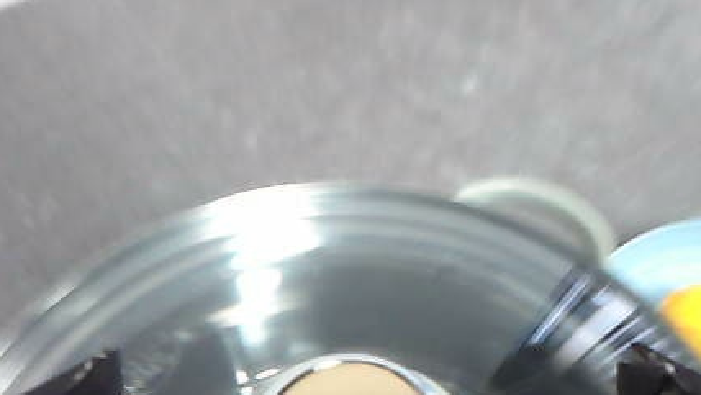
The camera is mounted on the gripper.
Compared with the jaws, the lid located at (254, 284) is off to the left.
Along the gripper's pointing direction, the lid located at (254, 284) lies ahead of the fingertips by one hundred twenty-seven millimetres.
